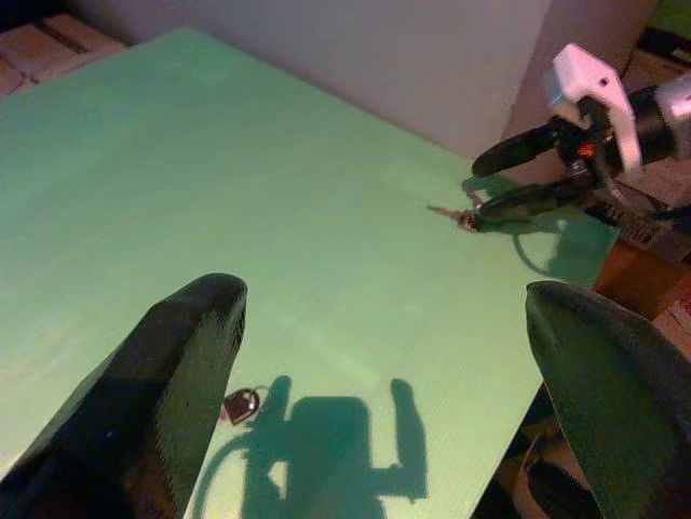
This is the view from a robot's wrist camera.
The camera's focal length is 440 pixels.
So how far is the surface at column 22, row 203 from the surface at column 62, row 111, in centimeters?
That's roughly 13.5 centimetres.
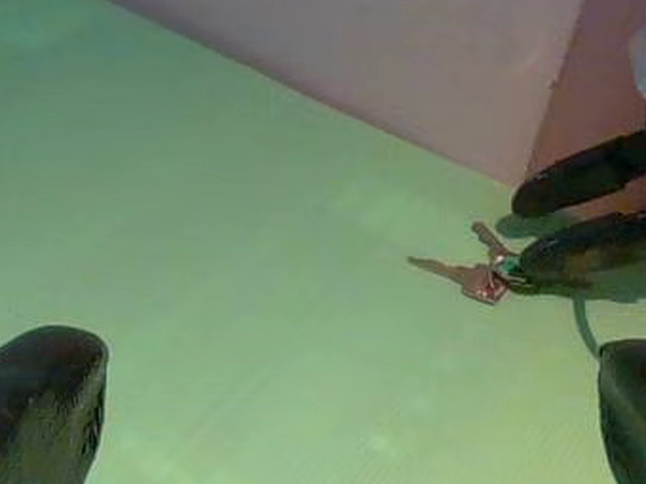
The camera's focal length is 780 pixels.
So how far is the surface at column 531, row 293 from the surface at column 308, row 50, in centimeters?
That's roughly 20.1 centimetres.
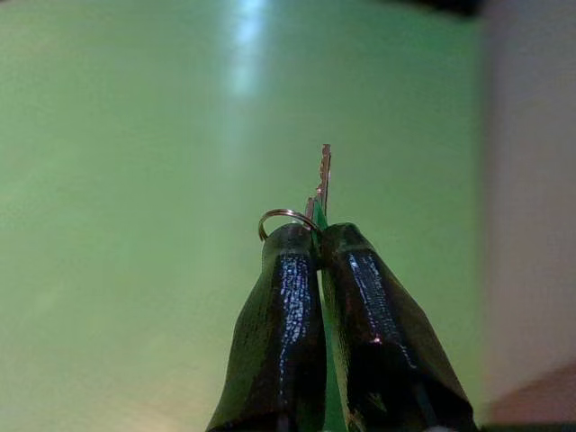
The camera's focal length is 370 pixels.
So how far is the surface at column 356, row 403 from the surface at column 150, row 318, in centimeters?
That's roughly 10.6 centimetres.
